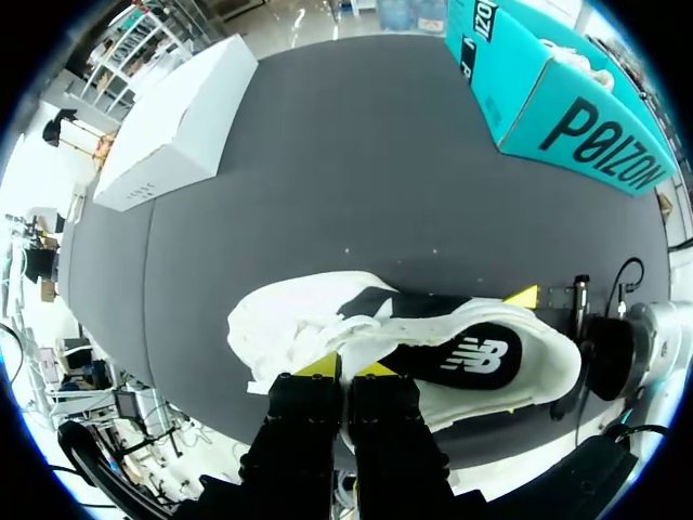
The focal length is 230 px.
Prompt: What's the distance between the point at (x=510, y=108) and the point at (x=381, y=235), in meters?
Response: They're about 0.204 m apart.

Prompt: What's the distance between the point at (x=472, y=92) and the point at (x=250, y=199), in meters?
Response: They're about 0.346 m apart.

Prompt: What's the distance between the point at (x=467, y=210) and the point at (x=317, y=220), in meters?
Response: They're about 0.159 m apart.

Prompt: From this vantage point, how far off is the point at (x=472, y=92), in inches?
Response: 8.7 in, roughly.

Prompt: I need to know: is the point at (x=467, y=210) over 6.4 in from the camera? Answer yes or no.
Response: yes

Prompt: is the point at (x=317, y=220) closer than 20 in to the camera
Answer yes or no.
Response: yes

